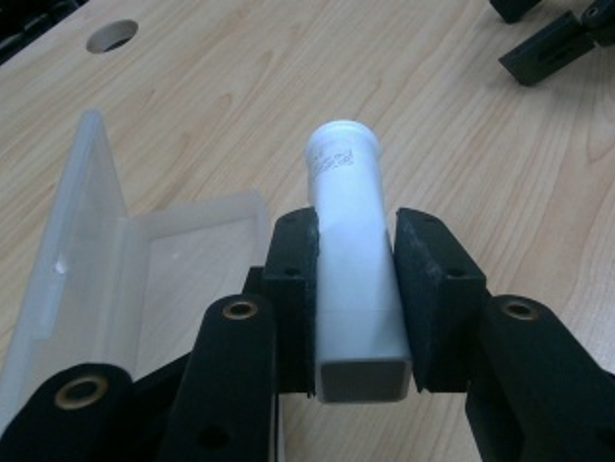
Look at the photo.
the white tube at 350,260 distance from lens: 98 mm
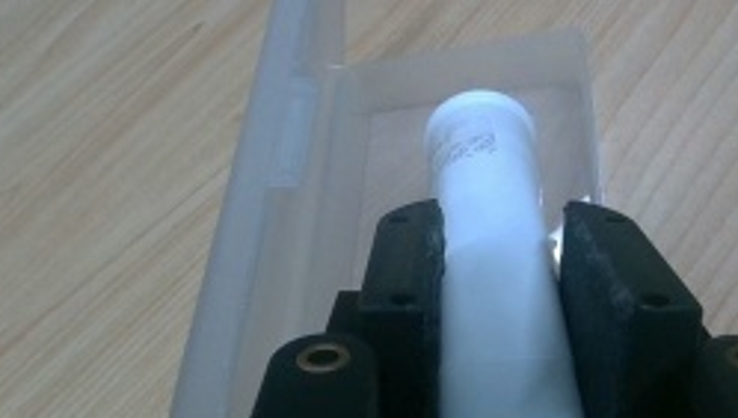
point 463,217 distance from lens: 116 mm
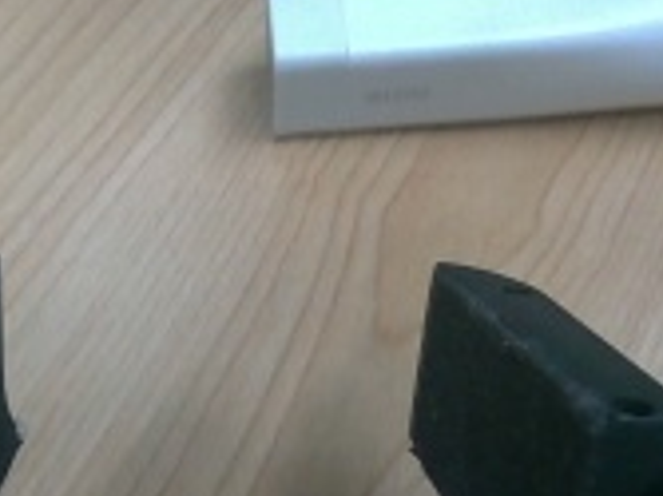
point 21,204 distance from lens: 145 mm
